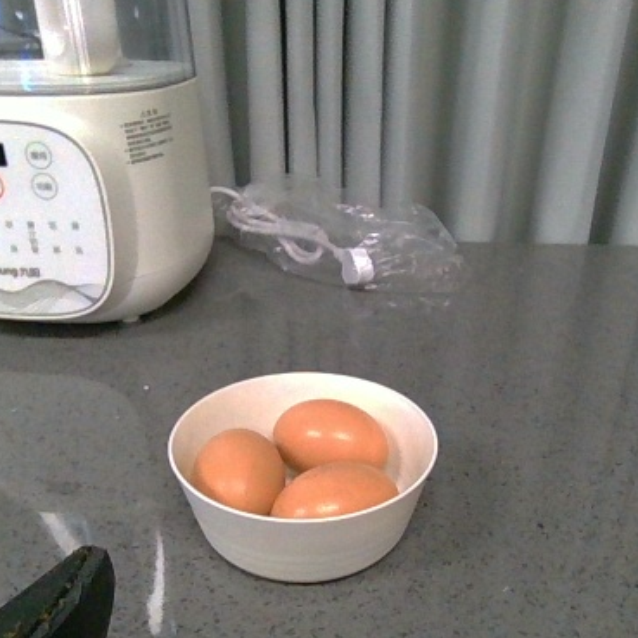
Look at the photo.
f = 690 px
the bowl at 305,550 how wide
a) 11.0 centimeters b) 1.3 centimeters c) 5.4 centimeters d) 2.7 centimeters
a
